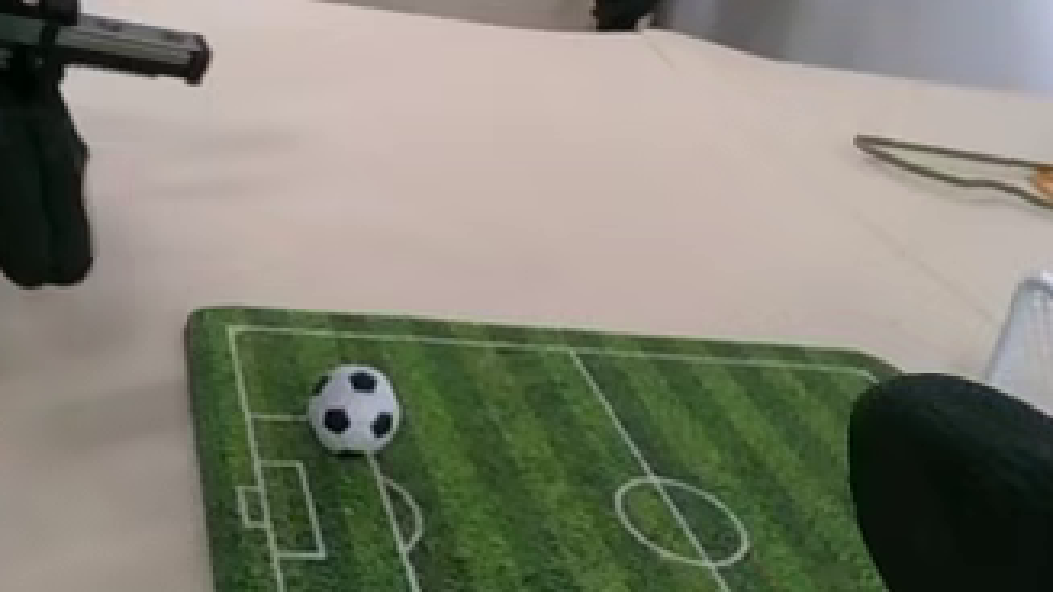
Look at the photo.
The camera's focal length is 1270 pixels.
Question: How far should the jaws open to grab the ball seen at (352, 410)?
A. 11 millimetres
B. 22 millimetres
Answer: B.

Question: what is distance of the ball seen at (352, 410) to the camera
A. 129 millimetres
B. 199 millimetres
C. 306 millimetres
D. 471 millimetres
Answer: C.

